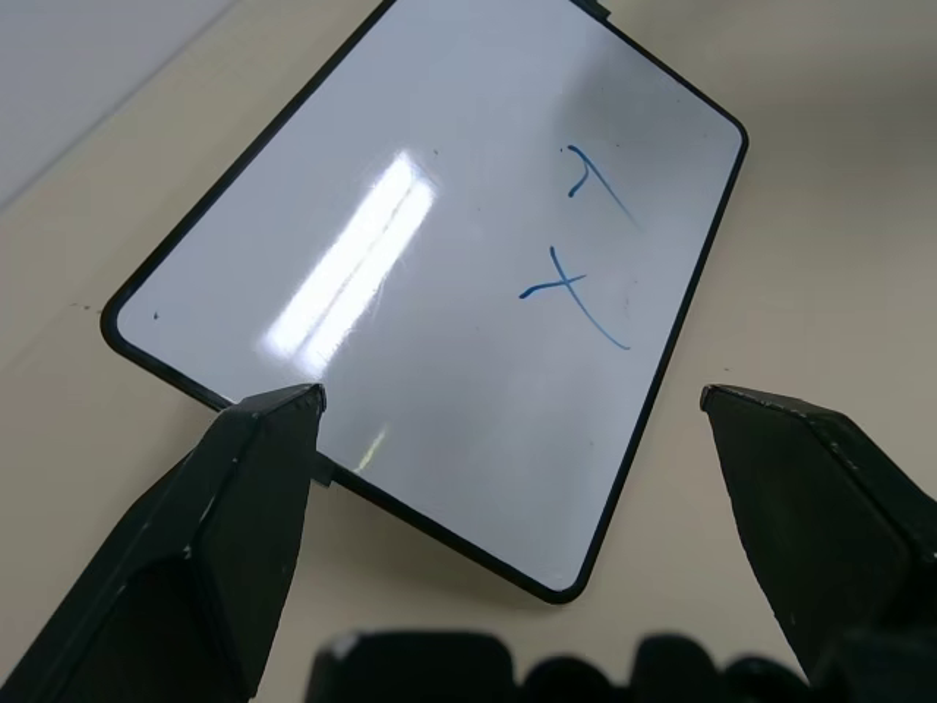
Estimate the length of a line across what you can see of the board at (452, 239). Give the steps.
Physical size ≈ 18.7 cm
Edge pixels: (266, 130), (664, 365)
Size in the image = √((664 - 266)² + (365 - 130)²) = 462 px
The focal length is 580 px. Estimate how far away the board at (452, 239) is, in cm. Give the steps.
Distance from the camera = focal length · physical size / size in the image = 580 · 18.7 / 462 = 23.5 cm
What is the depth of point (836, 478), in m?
0.068
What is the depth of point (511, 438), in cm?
22.0
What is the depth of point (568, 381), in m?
0.235
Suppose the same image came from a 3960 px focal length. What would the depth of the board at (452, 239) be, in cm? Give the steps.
Distance from the camera = focal length · physical size / size in the image = 3960 · 18.7 / 462 = 160.3 cm
